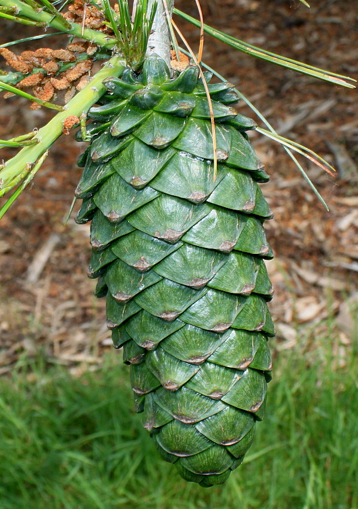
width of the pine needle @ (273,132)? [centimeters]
0.1 centimeters
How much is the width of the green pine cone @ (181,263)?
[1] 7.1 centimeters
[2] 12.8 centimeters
[1] 7.1 centimeters
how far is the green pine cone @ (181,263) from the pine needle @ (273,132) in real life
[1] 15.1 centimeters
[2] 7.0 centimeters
[2] 7.0 centimeters
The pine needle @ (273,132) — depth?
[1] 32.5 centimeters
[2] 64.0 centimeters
[1] 32.5 centimeters
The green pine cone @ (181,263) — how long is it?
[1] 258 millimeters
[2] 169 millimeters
[2] 169 millimeters
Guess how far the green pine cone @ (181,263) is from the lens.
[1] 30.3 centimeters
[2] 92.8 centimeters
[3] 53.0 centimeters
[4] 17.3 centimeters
[1] 30.3 centimeters
